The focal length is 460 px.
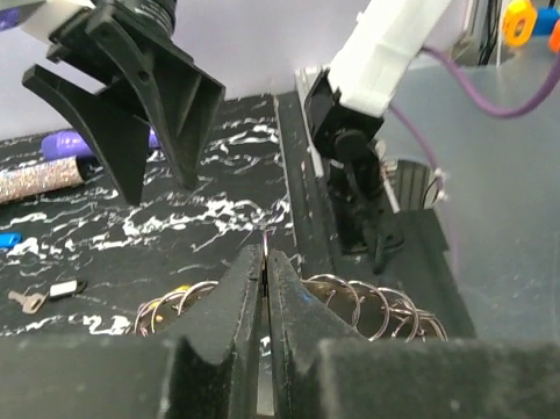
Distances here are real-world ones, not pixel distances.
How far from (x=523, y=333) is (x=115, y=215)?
0.49 m

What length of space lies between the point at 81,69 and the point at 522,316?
1.453 feet

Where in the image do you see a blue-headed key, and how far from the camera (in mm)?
(1, 240), 589 mm

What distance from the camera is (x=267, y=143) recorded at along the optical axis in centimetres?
66.1

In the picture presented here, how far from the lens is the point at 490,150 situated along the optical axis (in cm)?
59.5

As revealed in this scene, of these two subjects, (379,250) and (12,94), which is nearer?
(379,250)

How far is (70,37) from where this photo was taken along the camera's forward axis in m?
0.29

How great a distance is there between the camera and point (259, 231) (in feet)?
1.80

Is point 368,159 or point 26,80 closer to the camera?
point 26,80

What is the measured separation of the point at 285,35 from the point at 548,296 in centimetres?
51.9

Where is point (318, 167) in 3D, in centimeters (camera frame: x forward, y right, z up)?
(61.8, 5.2, 5.7)

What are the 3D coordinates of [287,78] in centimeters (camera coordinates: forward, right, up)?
(77.2, 1.3, 22.3)

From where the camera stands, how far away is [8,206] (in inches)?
25.20

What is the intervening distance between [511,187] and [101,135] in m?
0.46

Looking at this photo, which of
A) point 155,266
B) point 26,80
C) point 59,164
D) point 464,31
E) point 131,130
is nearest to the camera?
point 26,80

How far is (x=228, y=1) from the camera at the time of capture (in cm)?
66.6

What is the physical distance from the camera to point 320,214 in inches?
22.18

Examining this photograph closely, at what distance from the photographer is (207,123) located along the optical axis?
0.33 m
